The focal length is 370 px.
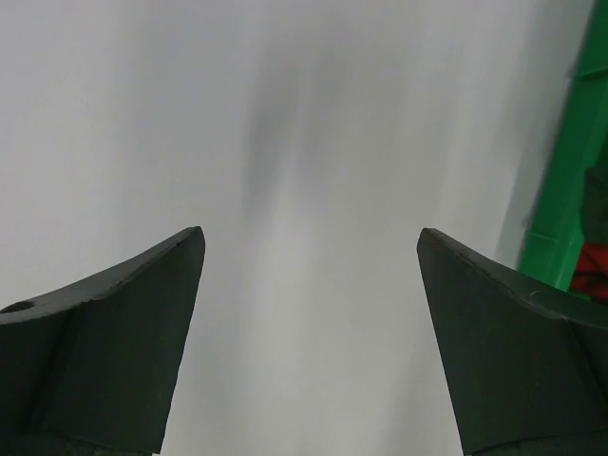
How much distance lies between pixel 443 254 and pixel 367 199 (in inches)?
6.94

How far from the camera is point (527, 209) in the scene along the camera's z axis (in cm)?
31.8

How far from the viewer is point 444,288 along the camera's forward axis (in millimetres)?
123

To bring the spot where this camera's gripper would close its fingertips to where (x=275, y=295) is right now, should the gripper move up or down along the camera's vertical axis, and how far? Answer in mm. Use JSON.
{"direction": "down", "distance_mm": 35}

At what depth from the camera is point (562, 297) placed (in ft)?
0.294

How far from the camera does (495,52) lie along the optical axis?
30.1 centimetres

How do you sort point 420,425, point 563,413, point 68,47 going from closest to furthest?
point 563,413, point 68,47, point 420,425

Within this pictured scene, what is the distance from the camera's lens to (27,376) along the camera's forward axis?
0.198ft

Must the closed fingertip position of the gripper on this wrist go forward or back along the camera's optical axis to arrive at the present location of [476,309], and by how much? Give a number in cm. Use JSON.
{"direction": "back", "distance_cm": 5.0}

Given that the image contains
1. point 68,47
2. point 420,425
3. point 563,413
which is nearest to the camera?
point 563,413

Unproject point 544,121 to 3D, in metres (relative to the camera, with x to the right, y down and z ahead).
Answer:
(0.199, -0.093, 0.310)

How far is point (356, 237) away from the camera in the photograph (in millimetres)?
300

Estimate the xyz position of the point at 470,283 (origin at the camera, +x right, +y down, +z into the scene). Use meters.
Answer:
(0.045, 0.015, 0.103)

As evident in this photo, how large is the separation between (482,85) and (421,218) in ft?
0.392

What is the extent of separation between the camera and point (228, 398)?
11.99 inches

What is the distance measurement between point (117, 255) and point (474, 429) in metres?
0.271

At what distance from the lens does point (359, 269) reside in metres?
0.305

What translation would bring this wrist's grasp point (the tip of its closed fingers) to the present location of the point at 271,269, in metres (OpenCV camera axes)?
(-0.028, 0.013, 0.145)

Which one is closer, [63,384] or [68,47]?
[63,384]

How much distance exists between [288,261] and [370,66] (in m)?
0.167

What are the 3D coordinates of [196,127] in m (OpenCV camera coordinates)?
(-0.086, -0.079, 0.283)

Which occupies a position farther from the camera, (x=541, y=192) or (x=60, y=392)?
(x=541, y=192)

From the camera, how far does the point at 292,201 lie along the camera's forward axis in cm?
29.3

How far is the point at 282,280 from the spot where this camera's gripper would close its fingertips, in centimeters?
15.0

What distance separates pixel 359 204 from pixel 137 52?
20.4 centimetres

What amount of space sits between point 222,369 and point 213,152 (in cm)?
17.3

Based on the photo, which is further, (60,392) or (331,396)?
(331,396)
